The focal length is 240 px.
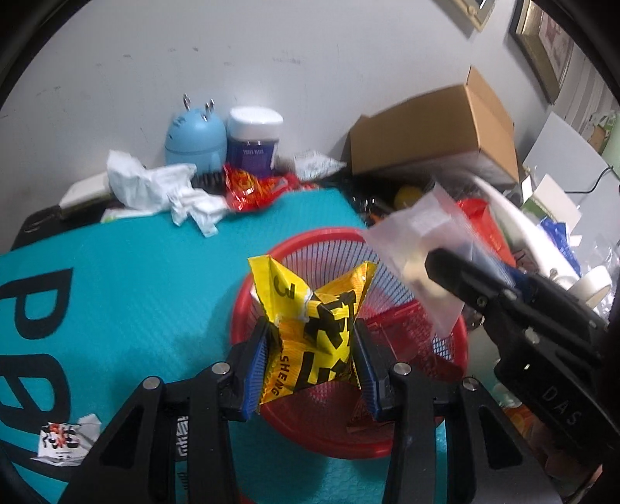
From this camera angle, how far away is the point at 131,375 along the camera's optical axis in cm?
13.4

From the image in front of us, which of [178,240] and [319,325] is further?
[178,240]

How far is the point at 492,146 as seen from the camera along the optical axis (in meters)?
0.207

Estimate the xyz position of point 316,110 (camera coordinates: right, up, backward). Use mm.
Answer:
(13, 238, -319)

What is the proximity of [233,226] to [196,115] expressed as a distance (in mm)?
146

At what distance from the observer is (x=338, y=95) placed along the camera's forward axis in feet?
1.010

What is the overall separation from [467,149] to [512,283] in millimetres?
185

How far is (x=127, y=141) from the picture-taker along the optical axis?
23.0cm

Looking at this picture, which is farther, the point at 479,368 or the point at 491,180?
the point at 491,180

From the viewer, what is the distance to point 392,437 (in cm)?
11.1

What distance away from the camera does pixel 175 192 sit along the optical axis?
0.722 feet

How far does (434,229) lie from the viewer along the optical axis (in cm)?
11.4

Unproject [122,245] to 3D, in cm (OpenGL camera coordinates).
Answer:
(-20.3, 1.9, -20.1)

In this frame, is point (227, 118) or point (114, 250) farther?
point (227, 118)

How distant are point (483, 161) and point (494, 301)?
257 mm

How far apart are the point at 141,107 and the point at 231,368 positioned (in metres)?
0.337

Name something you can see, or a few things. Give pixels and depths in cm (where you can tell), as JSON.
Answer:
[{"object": "crumpled yellow snack packet", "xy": [314, 330], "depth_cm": 9.0}, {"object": "red mesh basket", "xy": [388, 438]}, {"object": "zip bag", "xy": [418, 247], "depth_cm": 12.0}, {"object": "red wrapper", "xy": [252, 187], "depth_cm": 26.0}, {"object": "white-lidded jar", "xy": [254, 141], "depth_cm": 26.8}, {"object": "teal mat", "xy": [116, 271], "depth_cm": 18.2}]

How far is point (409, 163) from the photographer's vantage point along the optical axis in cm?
28.7
